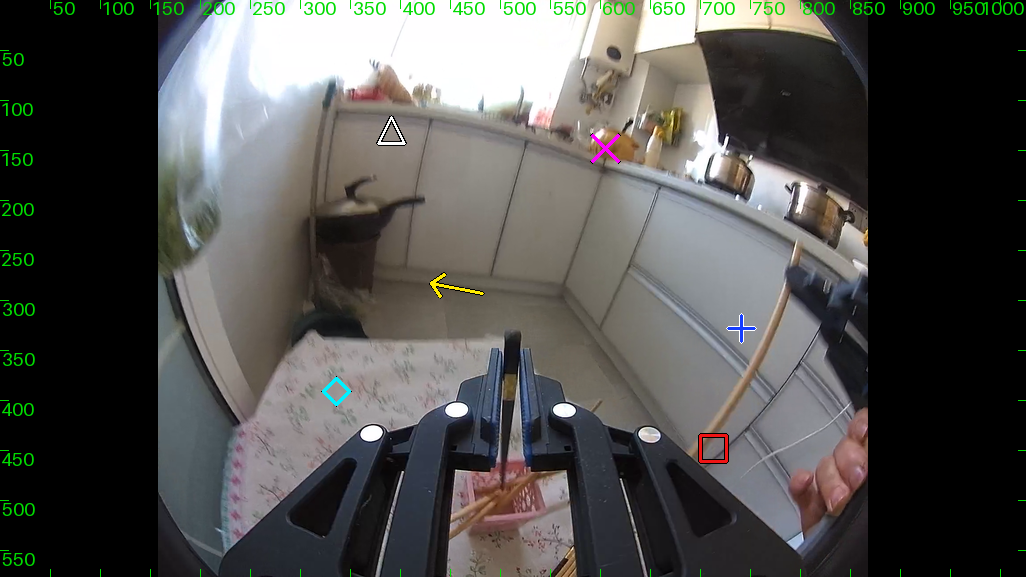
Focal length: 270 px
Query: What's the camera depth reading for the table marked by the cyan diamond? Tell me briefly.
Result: The camera is 0.361 m from the table marked by the cyan diamond.
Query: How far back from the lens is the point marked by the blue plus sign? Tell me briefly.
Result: Depth: 0.545 m.
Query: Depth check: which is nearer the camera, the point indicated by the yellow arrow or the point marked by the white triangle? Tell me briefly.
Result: It looks like the point marked by the white triangle is nearer.
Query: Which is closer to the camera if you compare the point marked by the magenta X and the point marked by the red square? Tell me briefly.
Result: The point marked by the red square, by the look of it.
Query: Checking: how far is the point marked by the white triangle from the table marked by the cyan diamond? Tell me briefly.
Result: The distance is about 0.949 m.
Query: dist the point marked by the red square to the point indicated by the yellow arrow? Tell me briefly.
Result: approx 1.318 m
